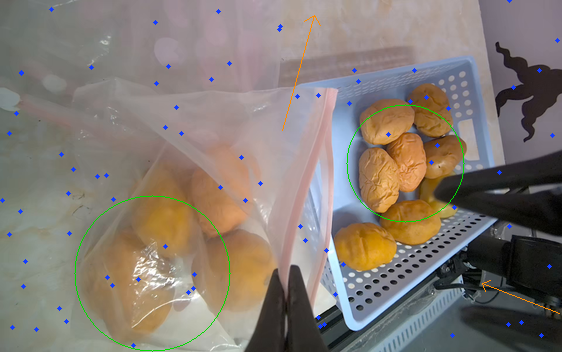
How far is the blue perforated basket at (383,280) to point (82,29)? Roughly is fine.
43 cm
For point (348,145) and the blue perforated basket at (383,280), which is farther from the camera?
Point (348,145)
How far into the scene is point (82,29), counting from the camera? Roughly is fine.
20 cm
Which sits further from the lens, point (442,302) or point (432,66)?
Point (442,302)
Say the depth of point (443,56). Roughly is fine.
42 cm
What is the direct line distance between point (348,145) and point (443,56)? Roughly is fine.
32 cm
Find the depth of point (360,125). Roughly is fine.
31 cm
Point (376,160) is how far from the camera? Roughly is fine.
28 cm
